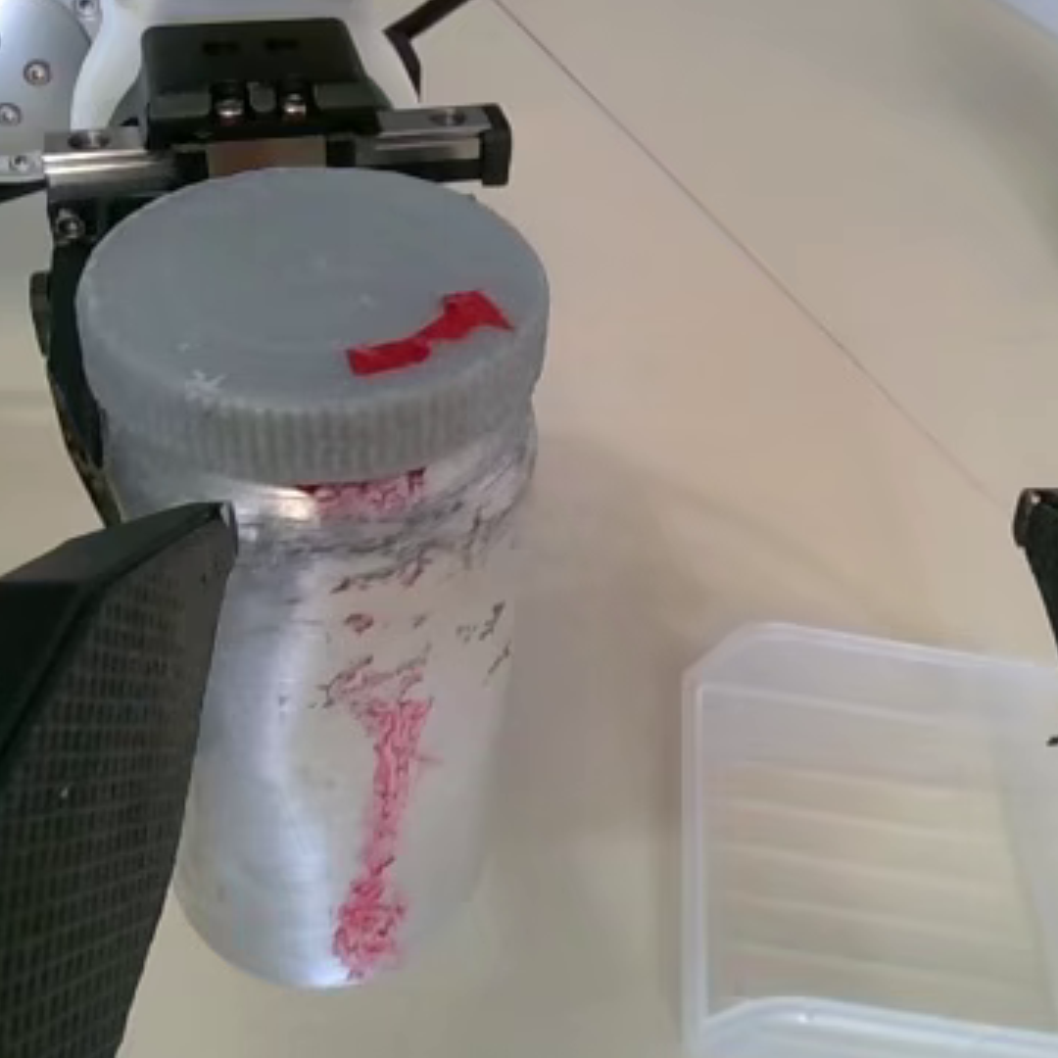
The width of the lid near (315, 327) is 0.047 m.
